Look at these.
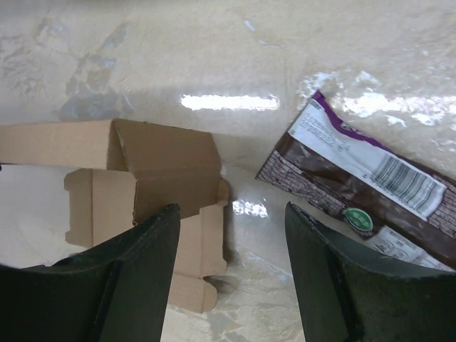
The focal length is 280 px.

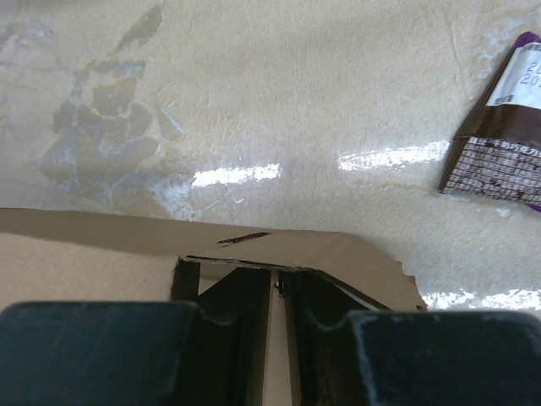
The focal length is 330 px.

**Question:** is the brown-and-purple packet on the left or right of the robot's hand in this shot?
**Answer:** Right

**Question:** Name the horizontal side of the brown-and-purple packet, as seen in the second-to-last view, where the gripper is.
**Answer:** Left

